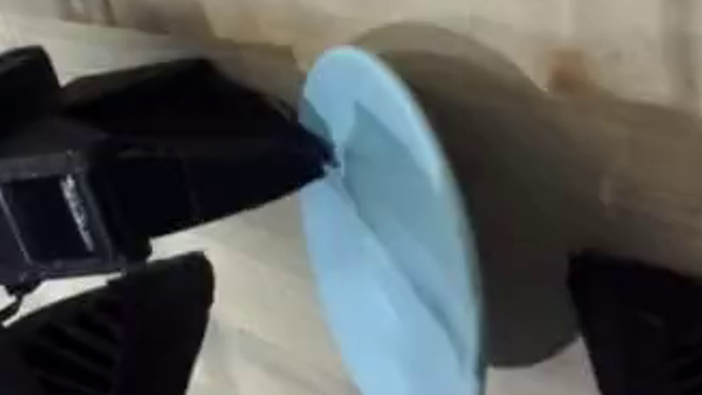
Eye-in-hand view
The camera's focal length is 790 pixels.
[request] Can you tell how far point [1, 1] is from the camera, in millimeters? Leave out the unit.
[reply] 376
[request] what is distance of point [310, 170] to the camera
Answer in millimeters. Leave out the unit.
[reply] 235
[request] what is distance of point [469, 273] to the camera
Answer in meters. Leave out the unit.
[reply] 0.167
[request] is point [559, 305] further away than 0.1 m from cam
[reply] yes
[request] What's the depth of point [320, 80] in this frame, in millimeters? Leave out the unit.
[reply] 227
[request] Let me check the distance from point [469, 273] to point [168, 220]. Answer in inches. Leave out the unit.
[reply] 3.7
